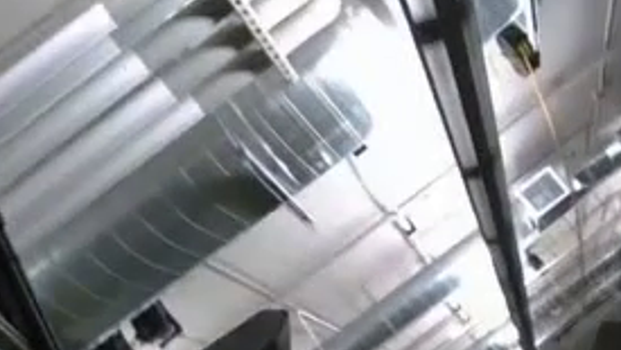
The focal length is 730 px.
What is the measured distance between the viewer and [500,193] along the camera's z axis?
11.400ft

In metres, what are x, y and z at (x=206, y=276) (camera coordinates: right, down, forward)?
(-0.572, 0.574, 4.165)

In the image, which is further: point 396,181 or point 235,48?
point 396,181

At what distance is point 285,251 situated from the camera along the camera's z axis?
4.458m

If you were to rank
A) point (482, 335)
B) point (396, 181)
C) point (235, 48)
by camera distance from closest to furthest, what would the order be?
point (235, 48) → point (396, 181) → point (482, 335)

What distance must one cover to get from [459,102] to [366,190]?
1.893 meters

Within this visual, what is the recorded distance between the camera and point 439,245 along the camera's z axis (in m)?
5.611

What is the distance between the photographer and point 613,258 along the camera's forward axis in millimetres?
6066

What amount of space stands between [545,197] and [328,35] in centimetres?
342.6

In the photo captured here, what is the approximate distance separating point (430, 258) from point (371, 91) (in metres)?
3.004

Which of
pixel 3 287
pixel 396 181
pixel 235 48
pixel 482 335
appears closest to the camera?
pixel 3 287

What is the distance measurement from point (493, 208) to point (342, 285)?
190.6cm

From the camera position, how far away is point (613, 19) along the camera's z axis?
14.383 ft

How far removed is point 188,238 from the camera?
298.5 centimetres

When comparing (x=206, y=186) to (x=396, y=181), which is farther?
(x=396, y=181)

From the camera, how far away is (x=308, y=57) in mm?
2643

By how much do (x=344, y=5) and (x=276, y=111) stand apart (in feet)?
1.499

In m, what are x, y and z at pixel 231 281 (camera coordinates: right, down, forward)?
(-0.452, 0.626, 4.341)

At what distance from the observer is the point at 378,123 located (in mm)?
3123

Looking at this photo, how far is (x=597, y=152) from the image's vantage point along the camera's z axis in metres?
5.761

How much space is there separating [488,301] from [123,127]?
14.070ft

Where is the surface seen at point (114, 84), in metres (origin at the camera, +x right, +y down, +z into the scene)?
(-0.547, -0.252, 2.146)

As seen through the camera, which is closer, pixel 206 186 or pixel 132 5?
pixel 132 5
